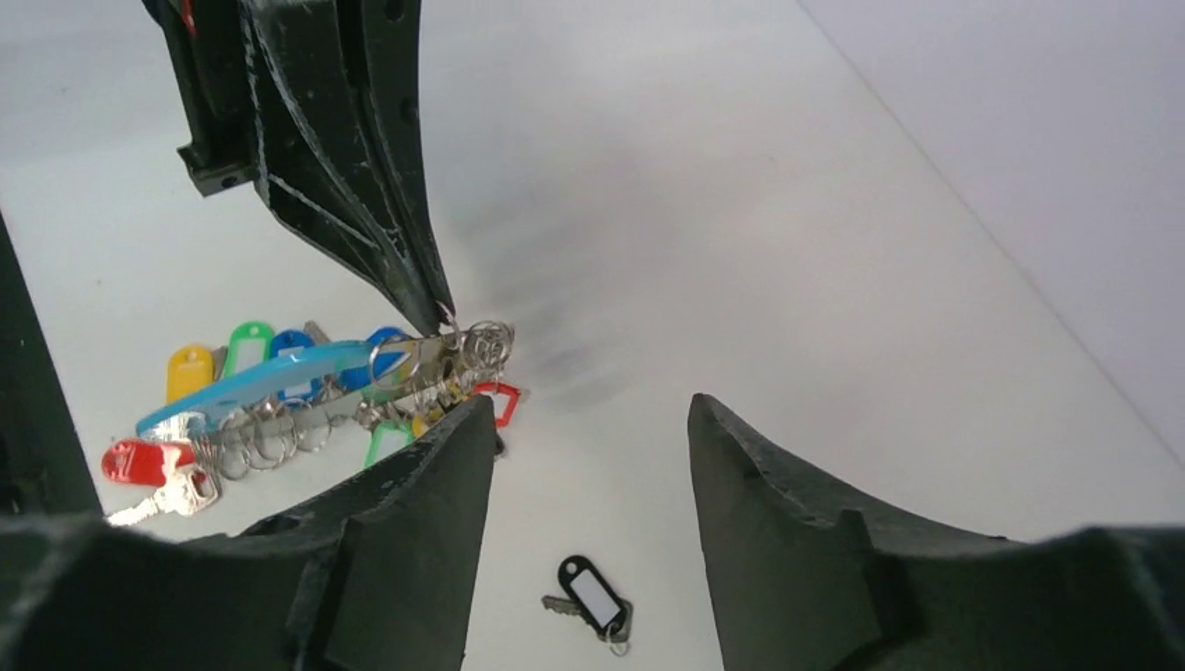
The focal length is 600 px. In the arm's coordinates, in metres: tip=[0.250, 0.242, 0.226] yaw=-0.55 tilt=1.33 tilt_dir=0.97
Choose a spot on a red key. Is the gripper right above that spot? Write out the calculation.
Red key: pixel (141, 462)
Spot straight below the gripper: (501, 524)
Gap right in the picture ~ -0.189 m
Gap up in the picture ~ 0.024 m
Picture right, in the arm's axes = (cos(yaw), sin(yaw)) = (cos(-0.55), sin(-0.55)) = (0.853, -0.523)
Picture up, in the arm's axes = (-sin(yaw), cos(yaw)) = (0.523, 0.853)
Move = gap right * picture right + gap up * picture up = -0.189 * (0.853, -0.523) + 0.024 * (0.523, 0.853) = (-0.149, 0.119) m
Goal = tip + move = (0.250, 0.242) + (-0.149, 0.119) = (0.101, 0.361) m
Length of the move = sqrt((-0.149)**2 + 0.119**2) = 0.191 m
Lined up (within 0.02 m)? 0.191 >= 0.02, so no
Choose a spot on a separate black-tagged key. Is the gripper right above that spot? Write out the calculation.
Separate black-tagged key: pixel (586, 587)
Spot straight below the gripper: (501, 524)
Gap right in the picture ~ 0.050 m
Gap up in the picture ~ -0.034 m
Picture right, in the arm's axes = (cos(yaw), sin(yaw)) = (cos(-0.55), sin(-0.55)) = (0.853, -0.523)
Picture up, in the arm's axes = (-sin(yaw), cos(yaw)) = (0.523, 0.853)
Move = gap right * picture right + gap up * picture up = 0.050 * (0.853, -0.523) + (-0.034) * (0.523, 0.853) = (0.025, -0.055) m
Goal = tip + move = (0.250, 0.242) + (0.025, -0.055) = (0.275, 0.187) m
Length of the move = sqrt(0.025**2 + (-0.055)**2) = 0.060 m
Lined up (within 0.02 m)? 0.060 >= 0.02, so no
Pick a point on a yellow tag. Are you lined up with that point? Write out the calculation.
Yellow tag: pixel (190, 362)
Spot straight below the gripper: (501, 524)
Gap right in the picture ~ -0.180 m
Gap up in the picture ~ 0.080 m
Picture right, in the arm's axes = (cos(yaw), sin(yaw)) = (cos(-0.55), sin(-0.55)) = (0.853, -0.523)
Picture up, in the arm's axes = (-sin(yaw), cos(yaw)) = (0.523, 0.853)
Move = gap right * picture right + gap up * picture up = -0.180 * (0.853, -0.523) + 0.080 * (0.523, 0.853) = (-0.112, 0.162) m
Goal = tip + move = (0.250, 0.242) + (-0.112, 0.162) = (0.138, 0.404) m
Length of the move = sqrt((-0.112)**2 + 0.162**2) = 0.197 m
Lined up (within 0.02 m)? 0.197 >= 0.02, so no
